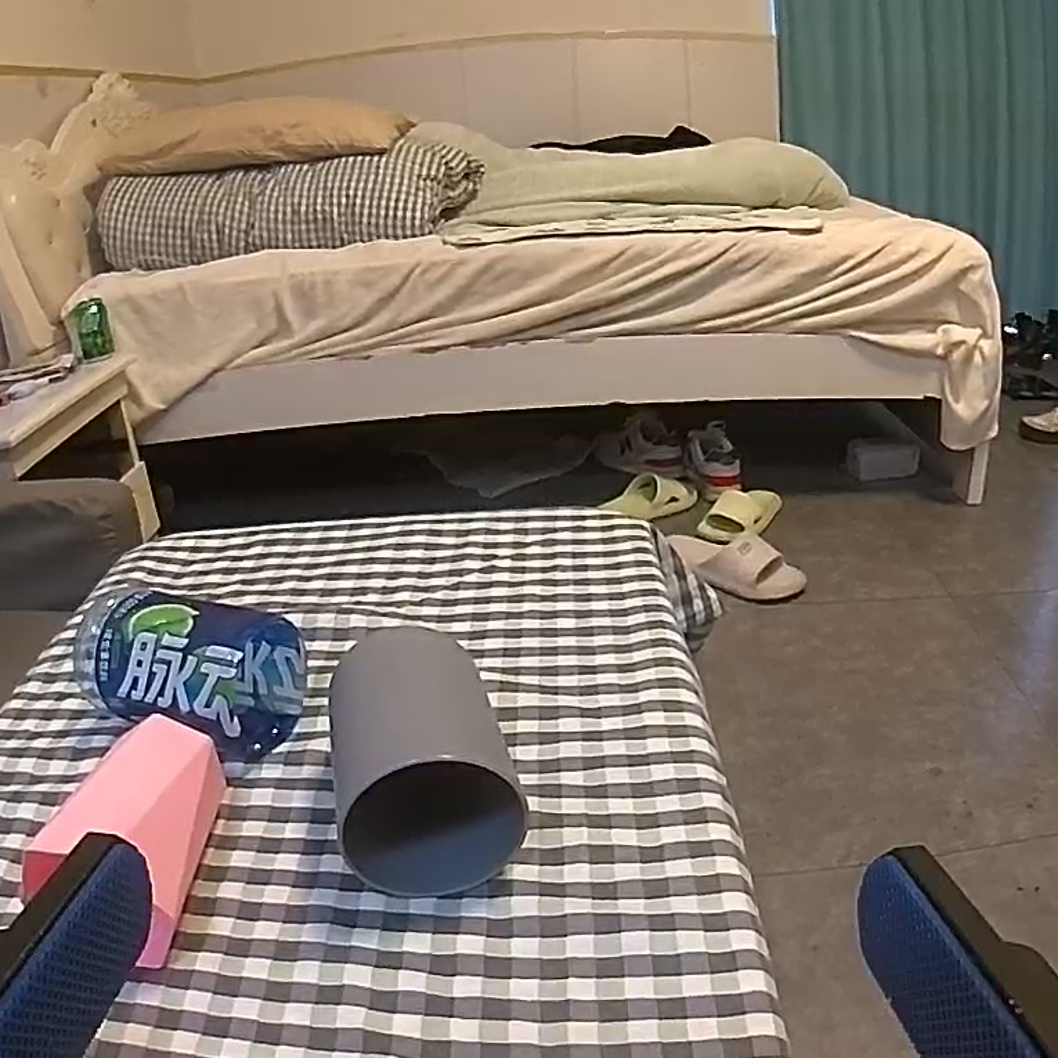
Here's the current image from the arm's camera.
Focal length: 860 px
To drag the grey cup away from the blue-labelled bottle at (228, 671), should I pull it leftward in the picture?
No.
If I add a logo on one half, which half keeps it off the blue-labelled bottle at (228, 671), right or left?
Right.
